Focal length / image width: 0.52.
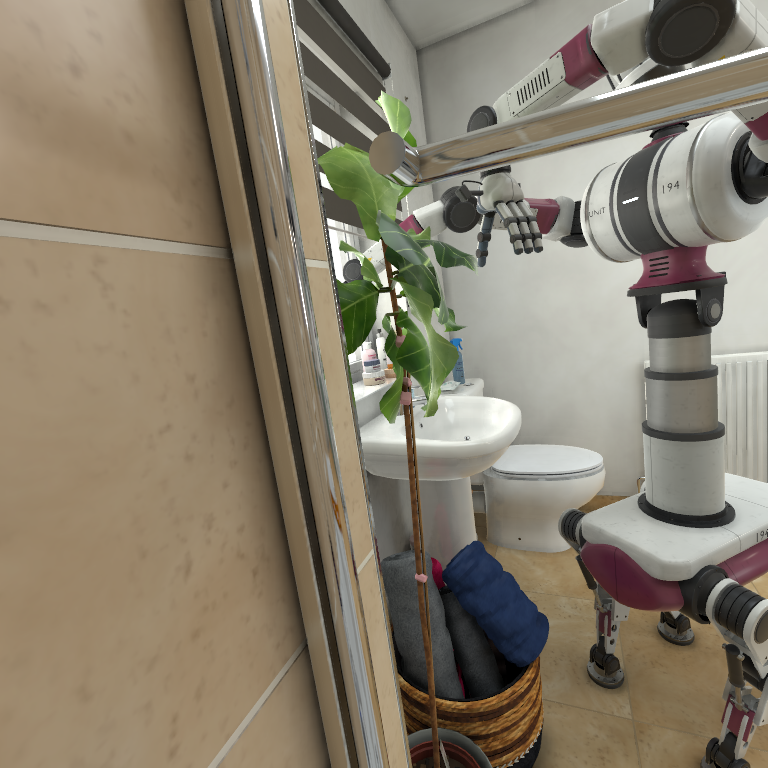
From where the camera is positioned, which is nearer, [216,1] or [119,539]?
[119,539]

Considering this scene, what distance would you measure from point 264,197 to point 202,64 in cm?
9.8

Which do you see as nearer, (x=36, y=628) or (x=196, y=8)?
(x=36, y=628)

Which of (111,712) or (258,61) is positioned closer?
(111,712)

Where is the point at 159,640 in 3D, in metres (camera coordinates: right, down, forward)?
(-0.126, 0.144, 0.233)

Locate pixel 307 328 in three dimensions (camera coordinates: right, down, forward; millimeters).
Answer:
(-55, -40, 298)

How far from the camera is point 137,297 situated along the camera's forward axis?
0.770ft

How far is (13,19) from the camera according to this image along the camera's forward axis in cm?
18.9

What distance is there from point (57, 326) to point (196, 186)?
13.6cm

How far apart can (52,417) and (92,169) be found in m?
0.13

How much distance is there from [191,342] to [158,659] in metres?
0.18

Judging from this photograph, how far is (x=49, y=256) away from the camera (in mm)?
196

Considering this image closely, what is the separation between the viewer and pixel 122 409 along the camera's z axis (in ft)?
0.73

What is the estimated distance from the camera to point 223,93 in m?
0.28

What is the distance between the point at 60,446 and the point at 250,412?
0.13 m

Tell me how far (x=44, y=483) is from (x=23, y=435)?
0.02m

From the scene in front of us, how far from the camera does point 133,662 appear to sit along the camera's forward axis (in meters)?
0.22

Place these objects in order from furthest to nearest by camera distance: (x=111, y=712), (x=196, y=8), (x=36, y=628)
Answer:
(x=196, y=8) > (x=111, y=712) > (x=36, y=628)

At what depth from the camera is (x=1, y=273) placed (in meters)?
0.18

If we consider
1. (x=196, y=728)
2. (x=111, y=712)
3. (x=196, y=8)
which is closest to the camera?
(x=111, y=712)

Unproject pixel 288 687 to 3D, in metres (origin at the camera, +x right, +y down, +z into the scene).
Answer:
(-0.076, 0.241, 0.329)

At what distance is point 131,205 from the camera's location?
23.5cm

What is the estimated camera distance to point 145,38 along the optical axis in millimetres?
250
